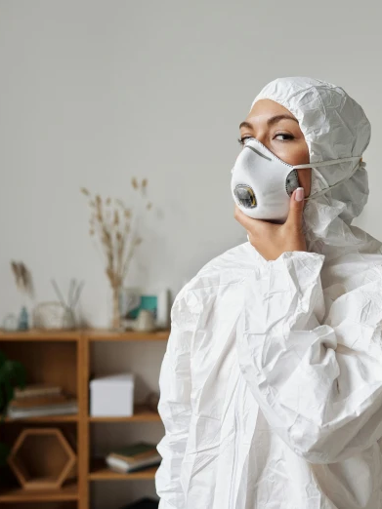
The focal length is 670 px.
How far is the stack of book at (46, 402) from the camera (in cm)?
299.0
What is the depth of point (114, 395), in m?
3.002
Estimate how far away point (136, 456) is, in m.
3.055
